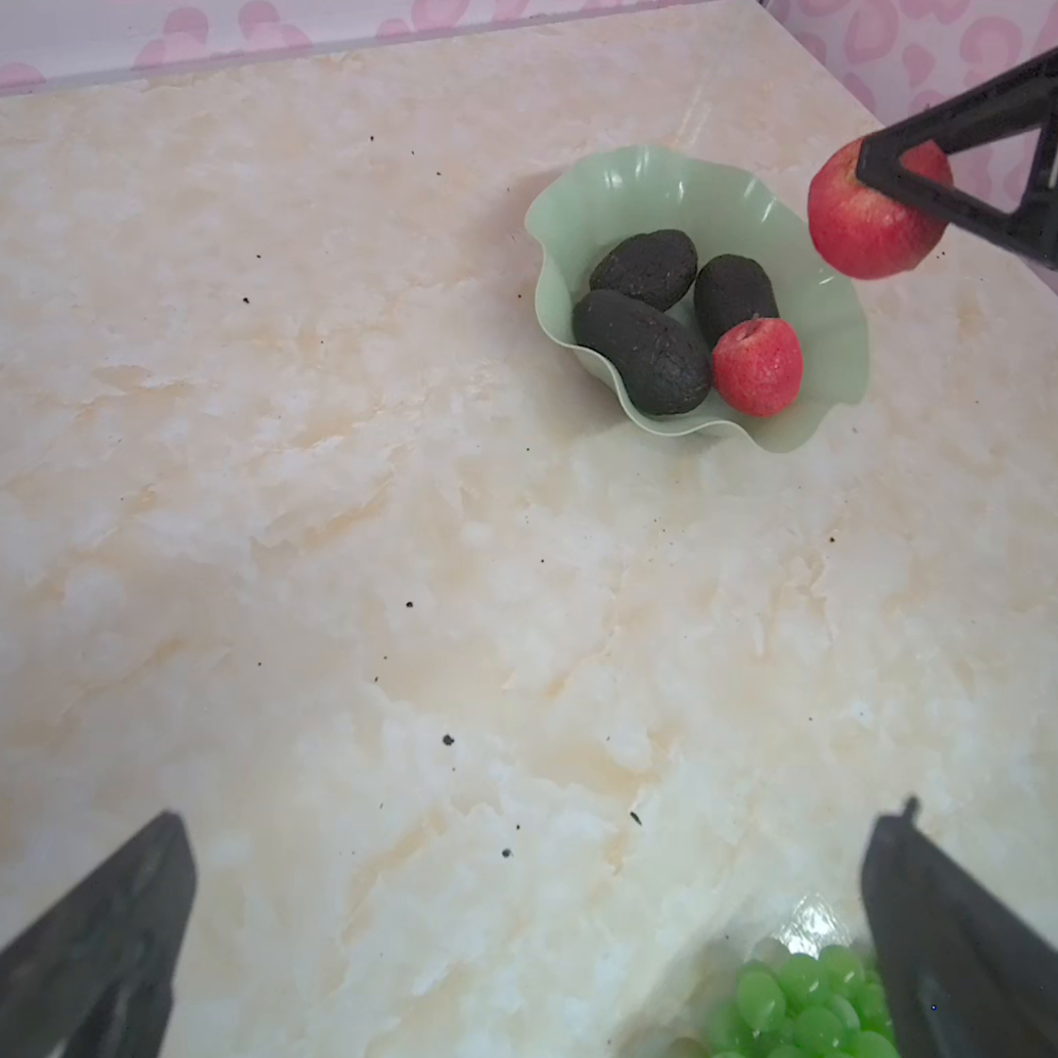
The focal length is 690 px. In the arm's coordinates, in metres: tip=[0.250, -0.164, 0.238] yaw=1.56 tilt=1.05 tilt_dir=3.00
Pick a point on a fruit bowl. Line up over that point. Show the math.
Fruit bowl: pixel (626, 192)
Spot straight below the gripper: (388, 907)
Gap right in the picture ≈ 0.118 m
Gap up in the picture ≈ 0.390 m
Picture right, in the arm's axes = (cos(yaw), sin(yaw)) = (cos(1.56), sin(1.56)) = (0.011, 1.000)
Picture up, in the arm's axes = (-sin(yaw), cos(yaw)) = (-1.000, 0.011)
Move = gap right × picture right + gap up × picture up = 0.118 × (0.011, 1.000) + 0.390 × (-1.000, 0.011) = (-0.389, 0.122) m
Goal = tip + move = (0.250, -0.164) + (-0.389, 0.122) = (-0.139, -0.042) m
Distance to move = √((-0.389)² + 0.122²) = 0.408 m
Lined up before moving (within 0.02 m)? 0.408 ≥ 0.02, so no
